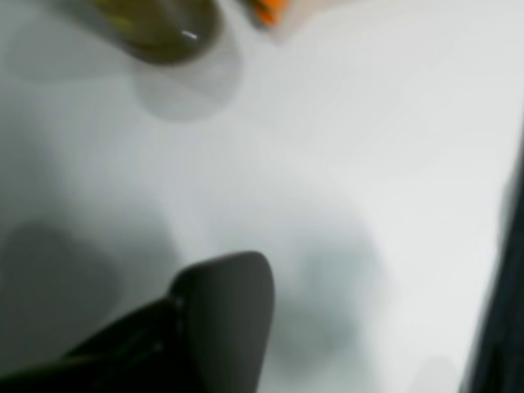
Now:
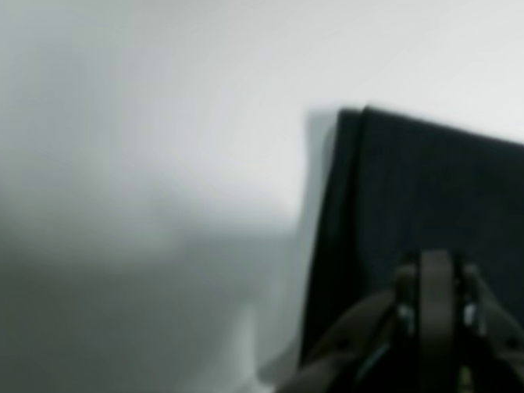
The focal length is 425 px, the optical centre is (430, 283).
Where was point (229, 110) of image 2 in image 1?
[407, 244]
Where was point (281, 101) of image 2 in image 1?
[446, 238]
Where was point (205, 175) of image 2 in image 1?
[386, 292]
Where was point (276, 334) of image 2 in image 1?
out of view
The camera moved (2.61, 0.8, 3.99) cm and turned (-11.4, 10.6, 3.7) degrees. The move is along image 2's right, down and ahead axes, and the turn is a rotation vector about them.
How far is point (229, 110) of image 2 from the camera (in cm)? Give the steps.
Match in image 1: (407, 244)
Lens distortion: small
Corrected for the turn = (407, 244) rotated by (11.4, -10.6, -3.7) degrees = (318, 158)
Disparity in x = 318 - 229 = 89 px
Pixels from centre = 318 - 430 = -112 px
Depth = (focal length × move right - pixels from centre × move ahead) / disparity = (425 × 2.61 - (-112) × 3.99) / 89 = (1109.25 - (-446.88)) / 89 = 1556.13 / 89 = 17.5 cm
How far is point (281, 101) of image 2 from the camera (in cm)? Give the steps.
Match in image 1: (446, 238)
Lens distortion: small
Corrected for the turn = (446, 238) rotated by (11.4, -10.6, -3.7) degrees = (360, 150)
Disparity in x = 360 - 281 = 79 px
Pixels from centre = 360 - 430 = -70 px
Depth = (focal length × move right - pixels from centre × move ahead) / disparity = (425 × 2.61 - (-70) × 3.99) / 79 = (1109.25 - (-279.3)) / 79 = 1388.55 / 79 = 17.6 cm
